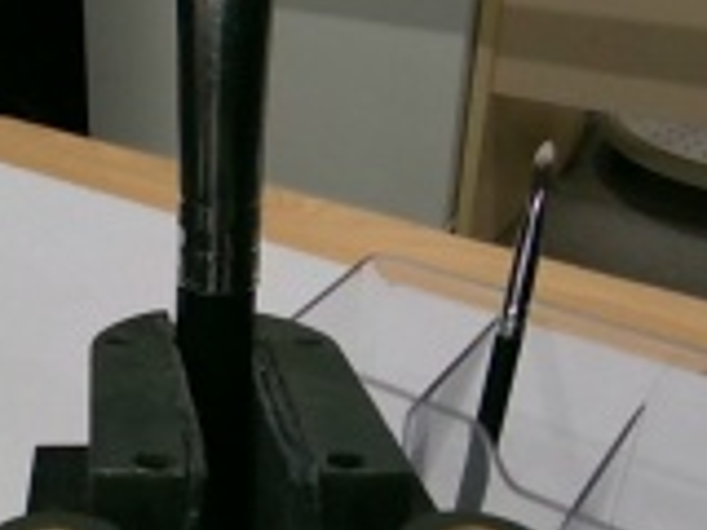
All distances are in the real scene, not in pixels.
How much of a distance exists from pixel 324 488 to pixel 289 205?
1.744 feet

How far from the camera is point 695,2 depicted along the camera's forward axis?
140.6 cm

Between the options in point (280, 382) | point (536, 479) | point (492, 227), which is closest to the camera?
point (280, 382)

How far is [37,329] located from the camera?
1.432ft

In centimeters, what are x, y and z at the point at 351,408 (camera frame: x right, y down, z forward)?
(0.0, 1.3, 8.7)

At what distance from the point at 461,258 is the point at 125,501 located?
0.482 metres

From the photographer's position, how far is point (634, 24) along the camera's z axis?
4.759ft

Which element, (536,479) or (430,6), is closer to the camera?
(536,479)

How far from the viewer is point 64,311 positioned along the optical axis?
0.451 metres

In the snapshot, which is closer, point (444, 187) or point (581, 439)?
point (581, 439)

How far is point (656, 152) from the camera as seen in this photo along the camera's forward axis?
6.358 feet

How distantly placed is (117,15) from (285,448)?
1.809 m

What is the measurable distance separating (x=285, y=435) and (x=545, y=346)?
0.210 m

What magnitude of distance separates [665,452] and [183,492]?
23.0 cm

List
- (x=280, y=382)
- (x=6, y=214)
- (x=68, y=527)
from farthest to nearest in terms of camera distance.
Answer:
(x=6, y=214) > (x=280, y=382) > (x=68, y=527)

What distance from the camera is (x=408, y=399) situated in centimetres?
24.8

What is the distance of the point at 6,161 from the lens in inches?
25.60

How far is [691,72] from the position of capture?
4.757ft

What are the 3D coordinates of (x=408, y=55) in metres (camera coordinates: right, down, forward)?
(0.076, -0.324, 1.582)

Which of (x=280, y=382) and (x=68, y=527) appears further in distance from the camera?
(x=280, y=382)

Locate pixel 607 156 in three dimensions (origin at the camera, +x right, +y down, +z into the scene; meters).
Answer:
(0.502, -0.218, 2.177)

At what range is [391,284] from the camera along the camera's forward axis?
0.995 ft

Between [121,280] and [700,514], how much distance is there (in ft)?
0.969
